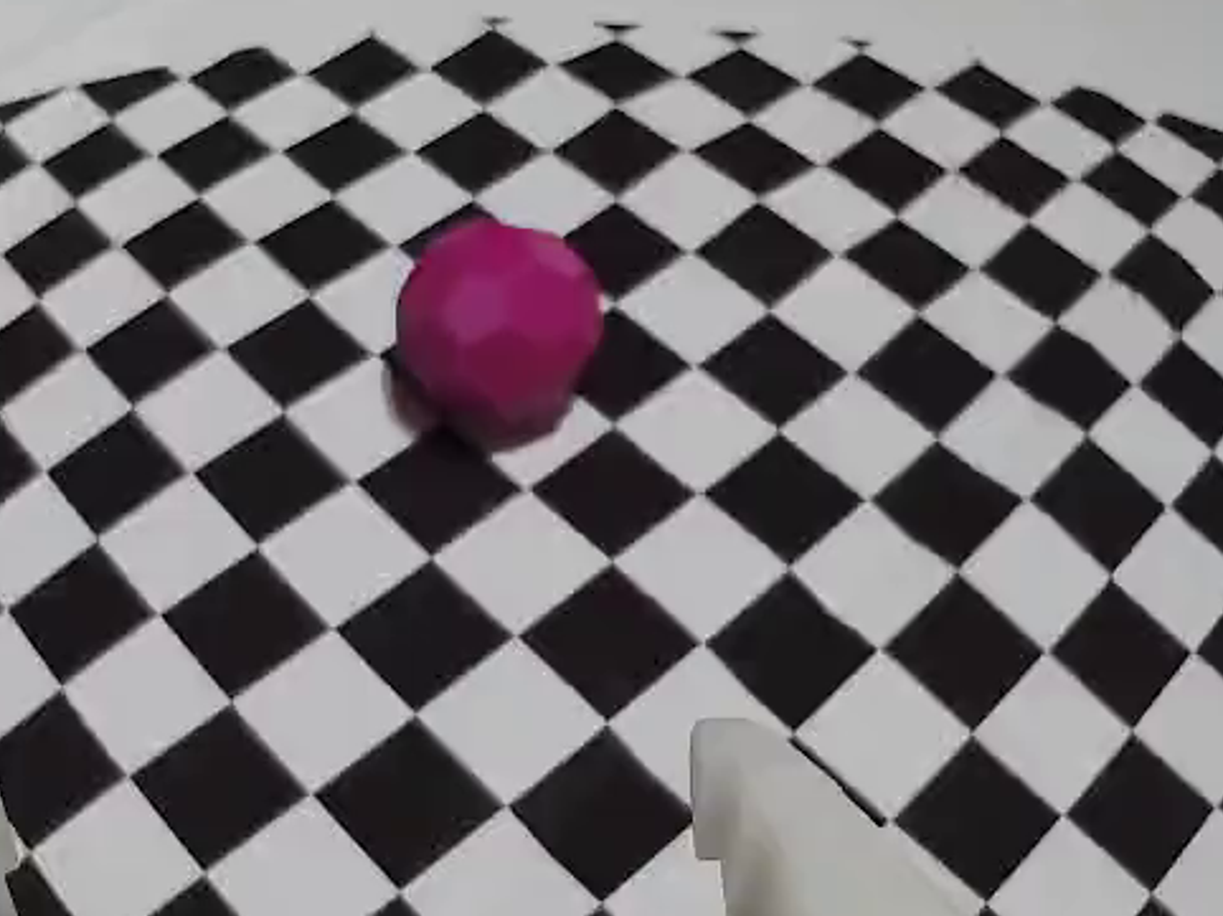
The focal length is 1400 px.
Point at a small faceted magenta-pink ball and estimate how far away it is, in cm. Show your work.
Location: (498, 303)
Edge pixels: (449, 414), (544, 232)
Span in the image = √((544 - 449)² + (414 - 232)²) = 205 px
Real span ≈ 3.3 cm
Depth = focal length · real span / span in the image = 1400 · 3.3 / 205 = 22.5 cm
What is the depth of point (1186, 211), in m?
0.272
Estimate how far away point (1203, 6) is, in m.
0.323
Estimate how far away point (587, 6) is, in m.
0.306
